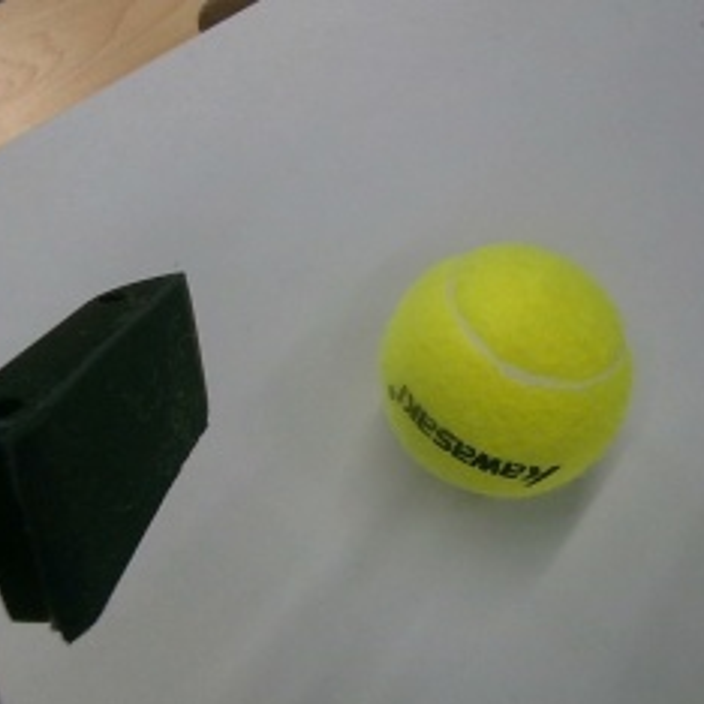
Before the grasp: does the tennis ball fit within a 3 centimeters grip aperture? Yes or no?
Answer:
No.
i need the depth for the tennis ball
Answer:
Close to 14.6 centimeters.
